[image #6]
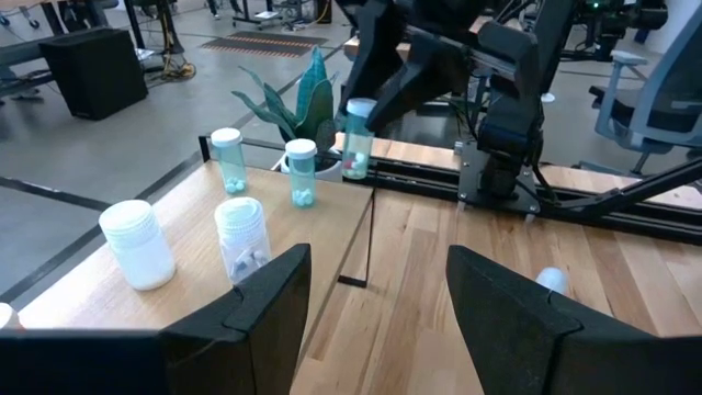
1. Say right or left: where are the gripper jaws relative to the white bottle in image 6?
Right
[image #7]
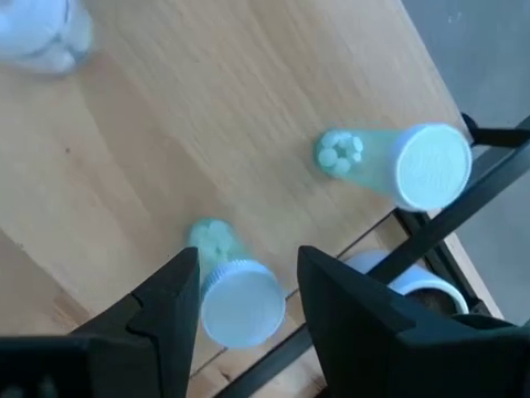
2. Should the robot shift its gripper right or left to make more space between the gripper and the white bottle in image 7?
Right
